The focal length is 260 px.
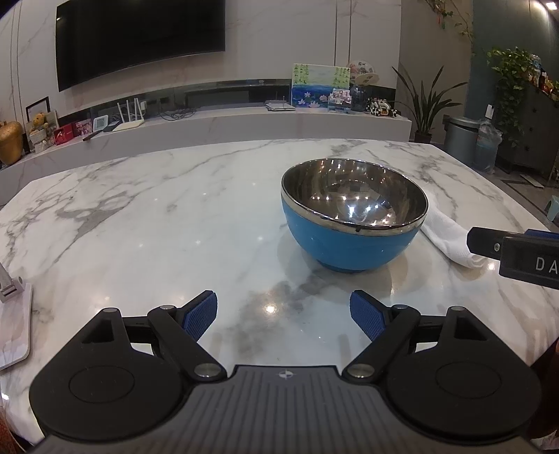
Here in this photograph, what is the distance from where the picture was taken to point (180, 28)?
1.092 meters

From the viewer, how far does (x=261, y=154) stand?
1.588 ft

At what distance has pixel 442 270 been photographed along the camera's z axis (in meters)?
0.233

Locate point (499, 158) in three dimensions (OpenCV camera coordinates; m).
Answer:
(2.147, -0.743, 1.865)

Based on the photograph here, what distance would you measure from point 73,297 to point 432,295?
0.344 meters

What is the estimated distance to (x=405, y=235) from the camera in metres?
0.175

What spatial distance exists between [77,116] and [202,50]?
104.9 cm

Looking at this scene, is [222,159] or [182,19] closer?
[222,159]

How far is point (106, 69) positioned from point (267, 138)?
118.4 cm

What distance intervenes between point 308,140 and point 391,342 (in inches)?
21.75

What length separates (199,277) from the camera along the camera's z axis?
8.90 inches

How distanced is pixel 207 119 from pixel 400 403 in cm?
150.4

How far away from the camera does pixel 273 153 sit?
1.607 ft

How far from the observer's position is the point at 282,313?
196mm

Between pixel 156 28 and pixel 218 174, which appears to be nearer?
pixel 218 174

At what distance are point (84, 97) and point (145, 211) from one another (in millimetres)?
1767

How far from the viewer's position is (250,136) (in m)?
1.414

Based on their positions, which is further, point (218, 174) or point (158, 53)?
point (158, 53)

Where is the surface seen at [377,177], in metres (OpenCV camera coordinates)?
(0.095, -0.056, 0.250)

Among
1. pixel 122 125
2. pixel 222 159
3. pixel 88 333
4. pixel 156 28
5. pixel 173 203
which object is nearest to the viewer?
pixel 88 333

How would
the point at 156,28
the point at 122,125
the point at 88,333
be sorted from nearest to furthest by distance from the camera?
1. the point at 88,333
2. the point at 156,28
3. the point at 122,125

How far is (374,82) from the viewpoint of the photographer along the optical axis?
1494 millimetres

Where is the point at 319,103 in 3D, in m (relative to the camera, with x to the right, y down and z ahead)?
(0.231, -0.849, 1.554)
